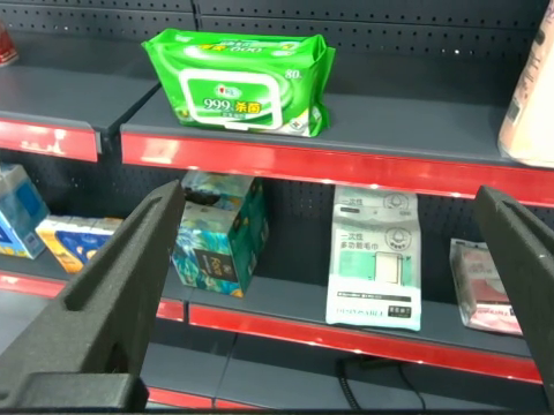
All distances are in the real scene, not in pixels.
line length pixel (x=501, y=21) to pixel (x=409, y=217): 345 millimetres
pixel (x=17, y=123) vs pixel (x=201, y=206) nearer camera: pixel (x=17, y=123)
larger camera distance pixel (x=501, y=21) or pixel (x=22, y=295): pixel (x=22, y=295)
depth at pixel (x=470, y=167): 400 millimetres
